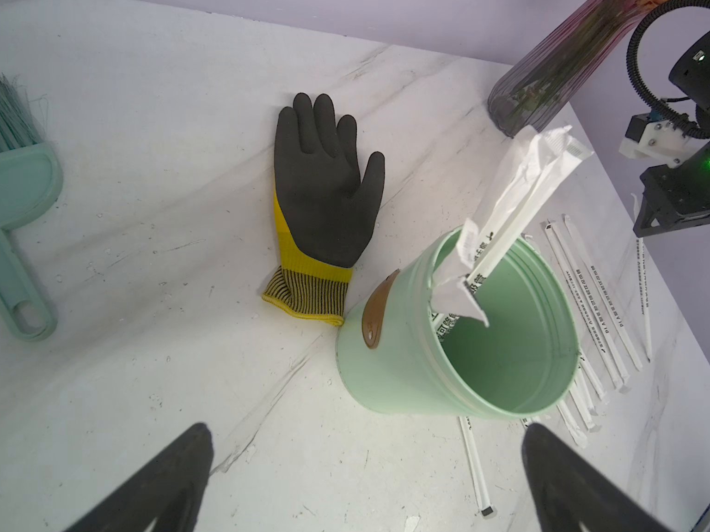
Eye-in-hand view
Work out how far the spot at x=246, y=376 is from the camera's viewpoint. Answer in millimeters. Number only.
256

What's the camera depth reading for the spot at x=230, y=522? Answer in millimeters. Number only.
223

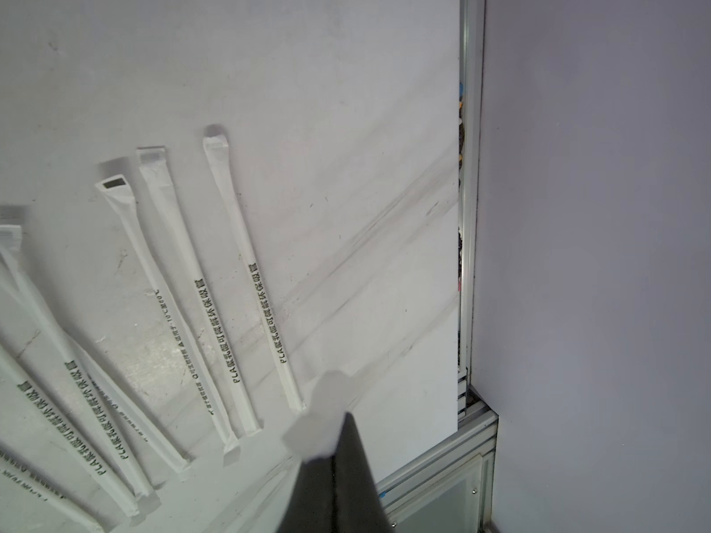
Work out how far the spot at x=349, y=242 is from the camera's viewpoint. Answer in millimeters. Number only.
251

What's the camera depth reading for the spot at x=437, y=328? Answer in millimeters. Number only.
339

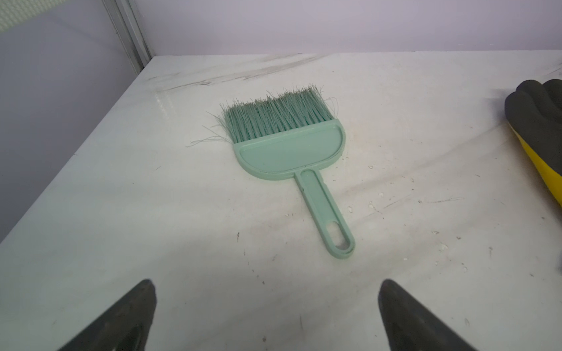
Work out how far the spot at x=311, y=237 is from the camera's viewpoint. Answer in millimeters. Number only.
180

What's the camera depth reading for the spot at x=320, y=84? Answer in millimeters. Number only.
311

